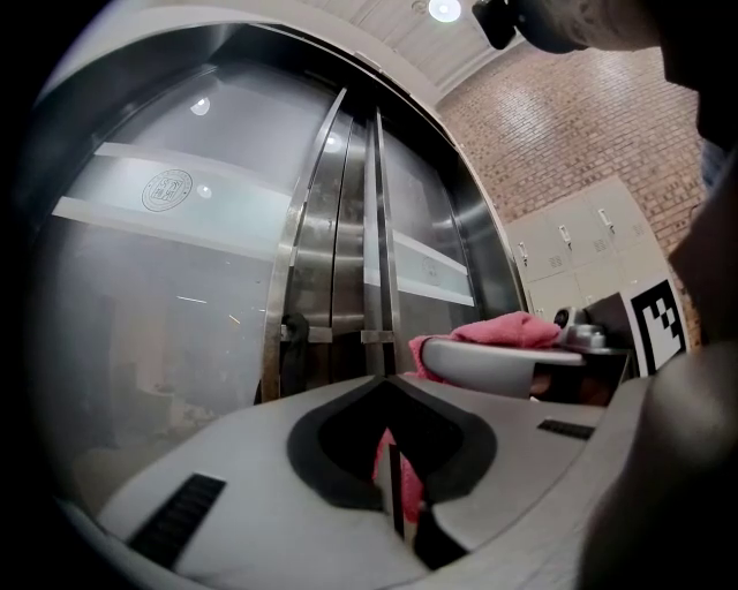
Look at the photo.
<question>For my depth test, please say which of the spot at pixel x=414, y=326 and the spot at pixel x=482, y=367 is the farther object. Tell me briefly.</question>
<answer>The spot at pixel x=414, y=326 sits farther back.</answer>
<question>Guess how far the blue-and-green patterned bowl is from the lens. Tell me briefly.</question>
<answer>There isn't a blue-and-green patterned bowl in this view.</answer>
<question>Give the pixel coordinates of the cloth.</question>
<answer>x=507, y=333</answer>
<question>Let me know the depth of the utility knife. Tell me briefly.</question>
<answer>I'd need a view that shows the utility knife, and this one doesn't.</answer>
